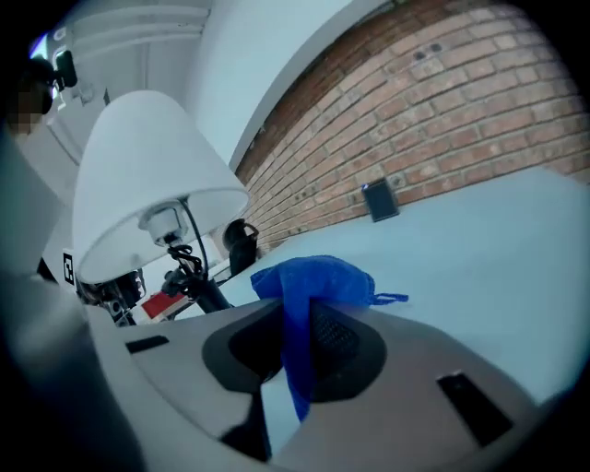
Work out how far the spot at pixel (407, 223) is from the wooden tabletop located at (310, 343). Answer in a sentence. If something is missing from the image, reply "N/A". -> N/A
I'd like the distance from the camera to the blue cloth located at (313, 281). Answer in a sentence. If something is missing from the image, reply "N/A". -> The camera depth at the blue cloth located at (313, 281) is 9.9 cm.
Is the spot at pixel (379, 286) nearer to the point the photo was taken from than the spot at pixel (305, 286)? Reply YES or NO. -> NO.
